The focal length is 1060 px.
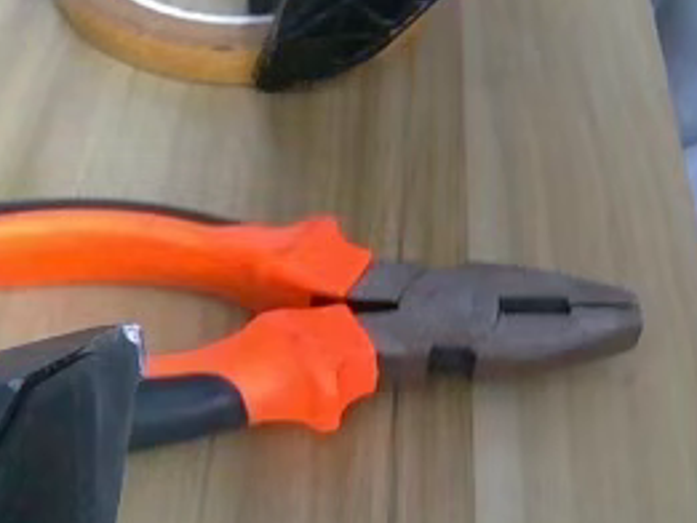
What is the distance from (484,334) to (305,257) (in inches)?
1.47

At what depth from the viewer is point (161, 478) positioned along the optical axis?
0.190 m

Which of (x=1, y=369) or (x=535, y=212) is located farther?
(x=535, y=212)

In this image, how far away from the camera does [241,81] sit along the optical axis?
10.36 inches

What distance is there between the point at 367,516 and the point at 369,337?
0.032 m

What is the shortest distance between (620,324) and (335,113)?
3.69 inches

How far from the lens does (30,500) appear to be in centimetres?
7.6

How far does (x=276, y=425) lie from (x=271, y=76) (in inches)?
3.82

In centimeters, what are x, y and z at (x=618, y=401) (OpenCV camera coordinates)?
(5.3, 2.8, 20.4)

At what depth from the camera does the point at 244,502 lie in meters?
0.188

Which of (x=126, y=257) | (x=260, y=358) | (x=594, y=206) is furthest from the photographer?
(x=594, y=206)

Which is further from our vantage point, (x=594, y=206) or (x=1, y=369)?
(x=594, y=206)

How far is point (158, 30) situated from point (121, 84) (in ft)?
0.053

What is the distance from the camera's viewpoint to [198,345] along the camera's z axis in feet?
0.687

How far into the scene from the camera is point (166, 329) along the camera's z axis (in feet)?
0.696

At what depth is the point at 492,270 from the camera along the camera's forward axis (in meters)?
0.203

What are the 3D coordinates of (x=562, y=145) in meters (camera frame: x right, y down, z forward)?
(0.052, -0.028, 0.253)

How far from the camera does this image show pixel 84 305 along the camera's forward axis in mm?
217

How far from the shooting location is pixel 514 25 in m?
0.283

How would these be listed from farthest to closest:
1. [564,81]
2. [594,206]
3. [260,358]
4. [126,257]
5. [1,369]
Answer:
1. [564,81]
2. [594,206]
3. [126,257]
4. [260,358]
5. [1,369]

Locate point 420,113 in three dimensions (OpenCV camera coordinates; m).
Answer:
(0.018, -0.036, 0.258)

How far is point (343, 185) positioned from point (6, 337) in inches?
3.11

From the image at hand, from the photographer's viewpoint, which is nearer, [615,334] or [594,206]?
[615,334]
